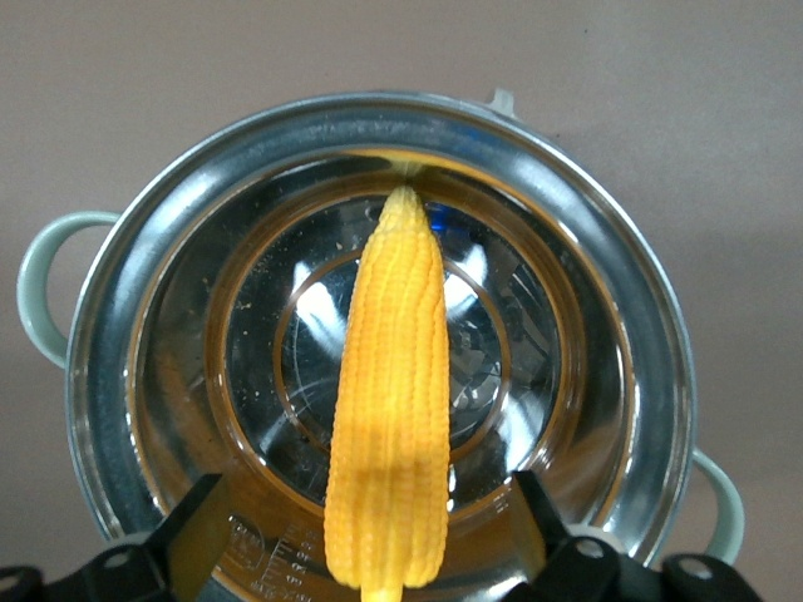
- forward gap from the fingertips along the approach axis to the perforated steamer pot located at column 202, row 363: 7.4 centimeters
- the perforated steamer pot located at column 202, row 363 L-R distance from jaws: 8.6 centimeters left
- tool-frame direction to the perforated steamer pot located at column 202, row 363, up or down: up
